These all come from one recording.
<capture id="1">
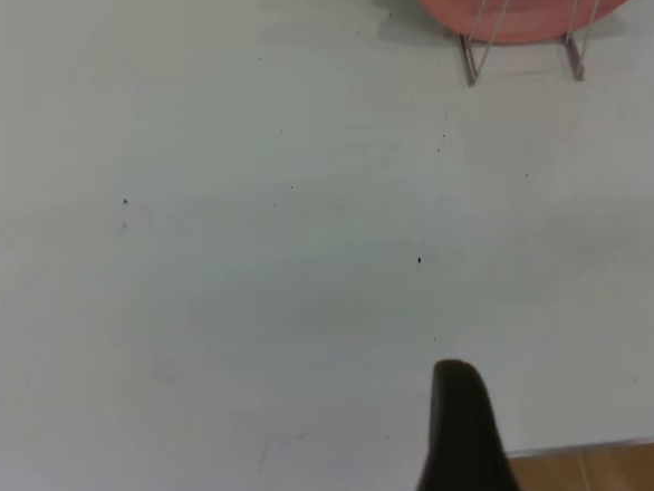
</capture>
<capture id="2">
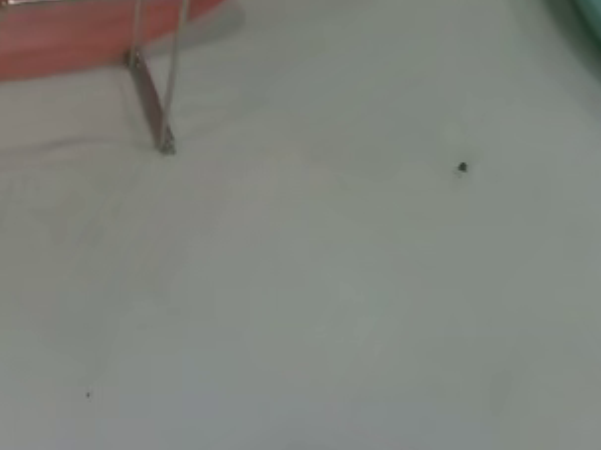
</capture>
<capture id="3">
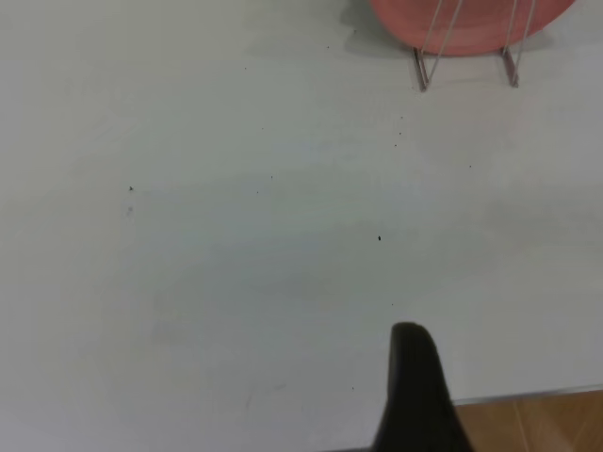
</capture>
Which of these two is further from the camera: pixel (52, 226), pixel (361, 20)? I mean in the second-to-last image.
Pixel (361, 20).
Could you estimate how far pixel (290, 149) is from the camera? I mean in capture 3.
50.9 centimeters.
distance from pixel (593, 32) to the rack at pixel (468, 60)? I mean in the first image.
10.7 centimeters.
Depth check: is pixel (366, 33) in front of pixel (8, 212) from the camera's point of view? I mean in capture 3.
No.
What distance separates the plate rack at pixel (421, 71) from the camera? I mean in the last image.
54.4 centimeters.
